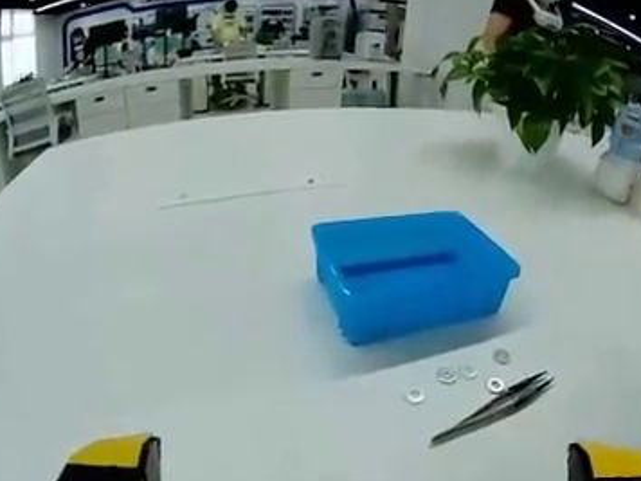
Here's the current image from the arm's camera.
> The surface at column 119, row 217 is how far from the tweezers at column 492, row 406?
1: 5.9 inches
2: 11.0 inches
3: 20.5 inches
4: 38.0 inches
3
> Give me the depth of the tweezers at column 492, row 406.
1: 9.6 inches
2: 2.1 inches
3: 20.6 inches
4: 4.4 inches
1
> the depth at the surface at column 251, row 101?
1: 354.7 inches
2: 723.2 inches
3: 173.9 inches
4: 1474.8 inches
3
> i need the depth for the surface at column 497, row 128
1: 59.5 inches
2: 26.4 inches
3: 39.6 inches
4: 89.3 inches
3
